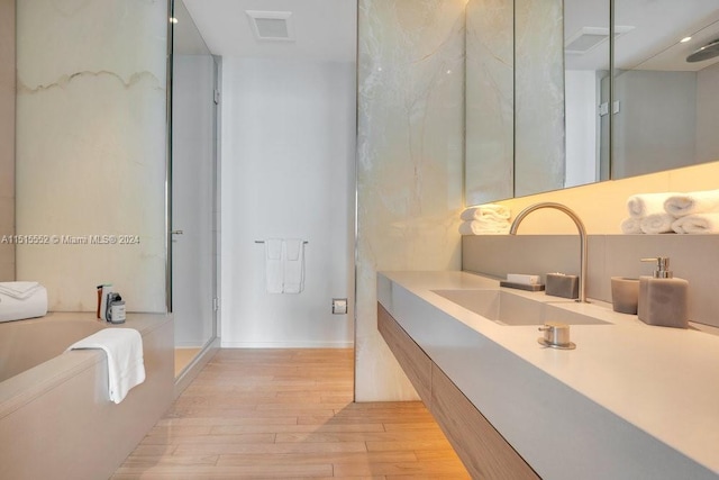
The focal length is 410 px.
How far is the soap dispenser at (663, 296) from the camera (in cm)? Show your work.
Opposite edges: (663, 256), (663, 326)
True size ≈ 15.2 cm
Size in pixels = 326 − 256 = 70 px
Distance from the camera = focal length × true size / size in pixels = 410 × 15.2 / 70 = 89.0 cm
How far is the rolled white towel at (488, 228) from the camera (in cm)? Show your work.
Opposite edges: (459, 227), (510, 227)
True size ≈ 24.9 cm
Size in pixels = 510 − 459 = 51 px
Distance from the camera = focal length × true size / size in pixels = 410 × 24.9 / 51 = 200.2 cm
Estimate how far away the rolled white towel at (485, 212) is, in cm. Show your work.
Opposite edges: (461, 213), (511, 213)
True size ≈ 24.4 cm
Size in pixels = 511 − 461 = 50 px
Distance from the camera = focal length × true size / size in pixels = 410 × 24.4 / 50 = 200.1 cm
